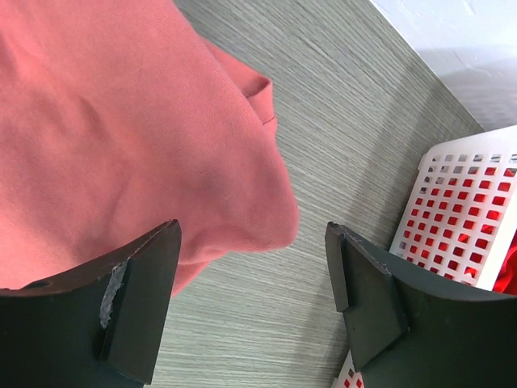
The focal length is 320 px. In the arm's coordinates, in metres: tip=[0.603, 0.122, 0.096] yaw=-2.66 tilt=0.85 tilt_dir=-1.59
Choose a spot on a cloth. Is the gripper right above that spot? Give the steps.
Cloth: pixel (164, 153)
Spot straight below the gripper: (235, 222)
Gap right in the image: about -0.034 m
Gap up in the image: about 0.036 m
Image right, in the arm's axes = (cos(yaw), sin(yaw)) = (cos(-2.66), sin(-2.66)) = (-0.886, -0.463)
Image up, in the arm's axes = (-sin(yaw), cos(yaw)) = (0.463, -0.886)
Move = gap right * image right + gap up * image up = -0.034 * (-0.886, -0.463) + 0.036 * (0.463, -0.886) = (0.047, -0.016) m
Target = tip + move = (0.603, 0.122) + (0.047, -0.016) = (0.650, 0.106) m
Length of the move = sqrt(0.047^2 + (-0.016)^2) = 0.050 m
Lined up (within 0.02 m)? 0.050 >= 0.02, so no
